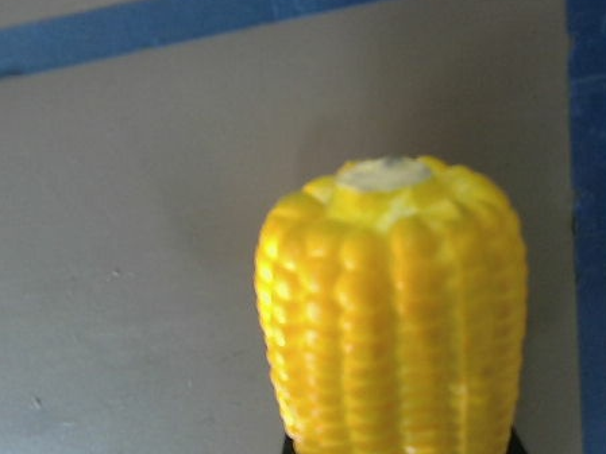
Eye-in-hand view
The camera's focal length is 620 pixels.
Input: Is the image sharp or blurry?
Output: Somewhat blurry
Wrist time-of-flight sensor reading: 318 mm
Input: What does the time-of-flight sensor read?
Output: 318 mm
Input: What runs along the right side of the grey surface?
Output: A blue strip
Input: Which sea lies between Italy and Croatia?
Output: The Adriatic Sea lies between Italy and Croatia.
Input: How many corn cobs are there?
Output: There is one corn cob.
Input: Work out how far the corn near x=392, y=350 is from the camera's viewpoint. Answer in meters. Digits only.
Output: 0.108
